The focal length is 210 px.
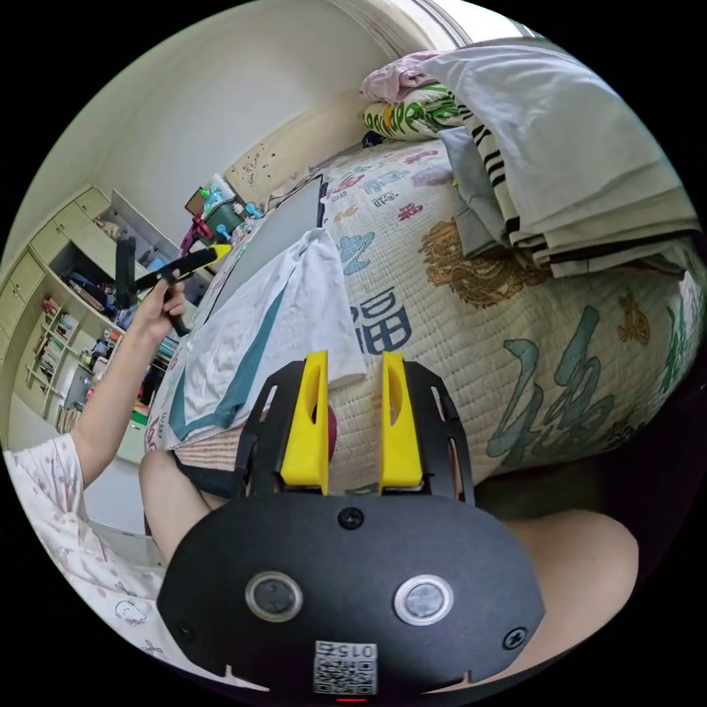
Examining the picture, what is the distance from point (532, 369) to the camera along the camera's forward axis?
0.563 ft

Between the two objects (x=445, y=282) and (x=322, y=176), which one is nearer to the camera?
(x=445, y=282)

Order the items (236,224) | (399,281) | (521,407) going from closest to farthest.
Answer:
1. (521,407)
2. (399,281)
3. (236,224)

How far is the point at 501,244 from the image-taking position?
7.65 inches

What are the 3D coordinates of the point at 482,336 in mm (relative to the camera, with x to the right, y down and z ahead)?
(144, -28, 209)

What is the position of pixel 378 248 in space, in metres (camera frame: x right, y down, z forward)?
(0.048, -0.225, 0.379)

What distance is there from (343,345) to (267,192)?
10.052 ft

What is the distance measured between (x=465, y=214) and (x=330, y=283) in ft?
0.887

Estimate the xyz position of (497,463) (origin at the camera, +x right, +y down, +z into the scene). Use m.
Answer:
(0.169, 0.121, 0.195)

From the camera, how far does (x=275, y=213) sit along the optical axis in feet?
4.291

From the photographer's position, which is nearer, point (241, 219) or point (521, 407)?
point (521, 407)

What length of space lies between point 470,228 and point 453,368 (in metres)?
0.220

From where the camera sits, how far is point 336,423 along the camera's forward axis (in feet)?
0.851

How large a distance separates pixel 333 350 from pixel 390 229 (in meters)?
0.308

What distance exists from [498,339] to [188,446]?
0.665 metres

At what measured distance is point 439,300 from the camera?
0.251 meters

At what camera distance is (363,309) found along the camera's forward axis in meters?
0.316

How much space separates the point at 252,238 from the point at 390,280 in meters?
1.412

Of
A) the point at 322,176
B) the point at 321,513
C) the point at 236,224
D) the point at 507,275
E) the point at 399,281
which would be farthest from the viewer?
the point at 236,224

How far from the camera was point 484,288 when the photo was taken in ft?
0.757

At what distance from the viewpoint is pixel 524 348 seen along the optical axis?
17.8cm

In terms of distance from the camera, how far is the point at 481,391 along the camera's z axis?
0.195m
